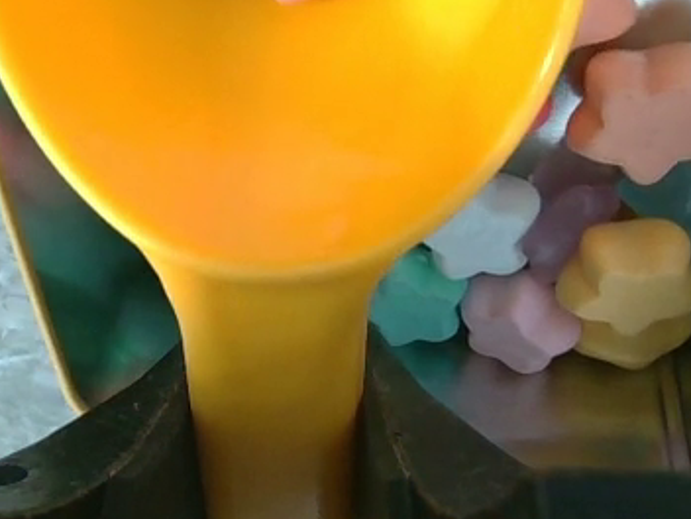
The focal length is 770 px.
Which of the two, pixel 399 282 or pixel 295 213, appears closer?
pixel 295 213

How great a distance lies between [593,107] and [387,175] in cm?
5.7

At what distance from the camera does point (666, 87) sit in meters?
0.121

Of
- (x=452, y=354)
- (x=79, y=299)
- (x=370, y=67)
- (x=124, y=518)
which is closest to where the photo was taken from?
(x=124, y=518)

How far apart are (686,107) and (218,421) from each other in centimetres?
8.6

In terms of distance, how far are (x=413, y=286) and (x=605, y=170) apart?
43 mm

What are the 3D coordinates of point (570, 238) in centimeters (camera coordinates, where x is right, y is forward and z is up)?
(4.3, 15.0, 0.4)

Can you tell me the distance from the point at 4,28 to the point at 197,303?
1.42 inches

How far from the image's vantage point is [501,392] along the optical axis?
16.0 centimetres

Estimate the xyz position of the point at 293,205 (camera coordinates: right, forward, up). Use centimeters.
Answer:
(-0.6, 8.7, 0.6)

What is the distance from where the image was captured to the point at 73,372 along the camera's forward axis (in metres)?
0.145

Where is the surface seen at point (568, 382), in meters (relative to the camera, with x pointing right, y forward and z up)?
(0.045, 0.160, -0.025)

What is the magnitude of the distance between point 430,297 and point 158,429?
80 millimetres

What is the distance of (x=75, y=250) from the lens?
0.454 ft

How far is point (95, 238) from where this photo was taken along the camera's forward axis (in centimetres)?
14.1

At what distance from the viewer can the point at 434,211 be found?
0.084 m

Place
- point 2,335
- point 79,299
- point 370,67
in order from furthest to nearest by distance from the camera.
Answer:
point 2,335, point 79,299, point 370,67

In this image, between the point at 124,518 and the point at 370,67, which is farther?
the point at 370,67

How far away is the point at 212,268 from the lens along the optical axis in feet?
0.276

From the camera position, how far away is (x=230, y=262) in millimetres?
84

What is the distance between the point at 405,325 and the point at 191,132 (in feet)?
0.288

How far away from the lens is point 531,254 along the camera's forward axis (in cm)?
15.3

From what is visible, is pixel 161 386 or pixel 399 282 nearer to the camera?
pixel 161 386
